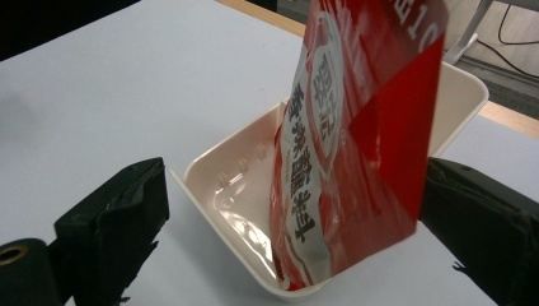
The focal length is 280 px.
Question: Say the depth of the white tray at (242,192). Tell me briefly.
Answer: 27.3 centimeters or so.

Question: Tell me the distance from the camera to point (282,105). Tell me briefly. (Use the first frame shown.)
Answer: 26.2 centimeters from the camera.

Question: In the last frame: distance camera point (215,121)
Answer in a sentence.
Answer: It's 33.6 centimeters away.

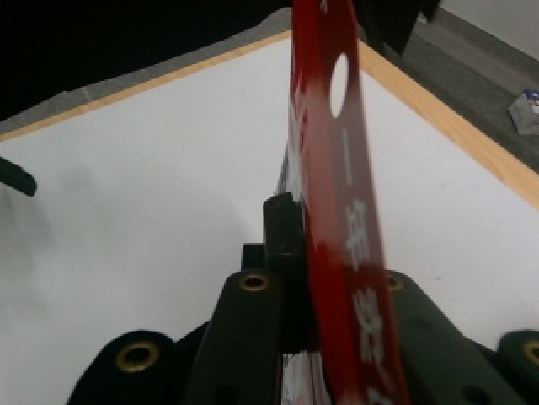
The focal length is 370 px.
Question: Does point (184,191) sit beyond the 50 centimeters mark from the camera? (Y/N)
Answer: N

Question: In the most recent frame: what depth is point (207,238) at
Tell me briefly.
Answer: Approximately 32.9 centimeters.

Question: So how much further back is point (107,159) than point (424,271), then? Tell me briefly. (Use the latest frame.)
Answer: 6.6 centimeters farther.

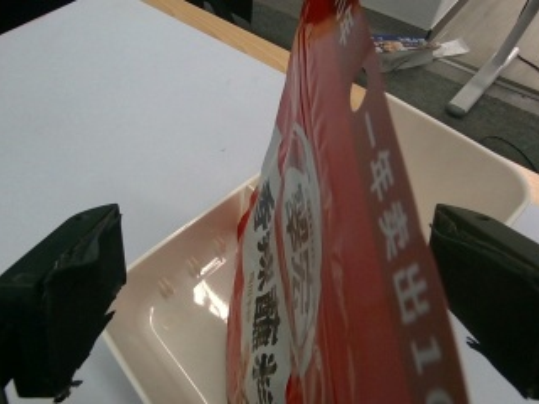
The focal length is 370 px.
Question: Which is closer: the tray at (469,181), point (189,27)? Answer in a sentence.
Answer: It looks like the tray at (469,181) is nearer.

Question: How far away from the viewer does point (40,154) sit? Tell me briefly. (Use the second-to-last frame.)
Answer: Around 38.1 centimeters.

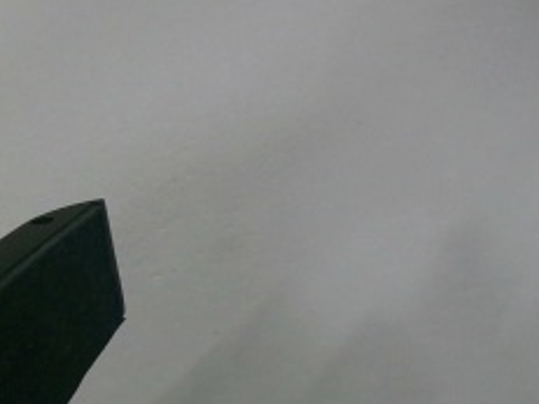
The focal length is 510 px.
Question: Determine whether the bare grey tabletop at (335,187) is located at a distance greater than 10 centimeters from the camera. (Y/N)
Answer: Y

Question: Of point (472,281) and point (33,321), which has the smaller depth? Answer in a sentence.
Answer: That would be point (33,321).

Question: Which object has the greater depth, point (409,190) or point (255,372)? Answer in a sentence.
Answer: My answer is point (409,190).

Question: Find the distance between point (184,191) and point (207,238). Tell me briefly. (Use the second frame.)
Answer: About 5.9 centimeters.

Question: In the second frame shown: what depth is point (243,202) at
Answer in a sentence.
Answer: It's about 35.0 centimeters away.

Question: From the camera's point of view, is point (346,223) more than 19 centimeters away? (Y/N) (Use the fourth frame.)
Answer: N

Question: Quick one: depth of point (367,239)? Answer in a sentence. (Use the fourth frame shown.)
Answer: The depth is 14.5 centimeters.

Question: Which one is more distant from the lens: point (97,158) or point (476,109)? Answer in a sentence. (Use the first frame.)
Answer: Point (97,158) lies farther out.

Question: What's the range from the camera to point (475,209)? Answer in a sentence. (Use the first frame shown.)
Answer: I'd estimate 6.8 centimeters.

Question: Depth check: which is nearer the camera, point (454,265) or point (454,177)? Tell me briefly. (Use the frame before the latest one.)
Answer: Closer: point (454,265)

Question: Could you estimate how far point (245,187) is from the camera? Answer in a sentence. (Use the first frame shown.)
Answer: It's 27.6 centimeters away.

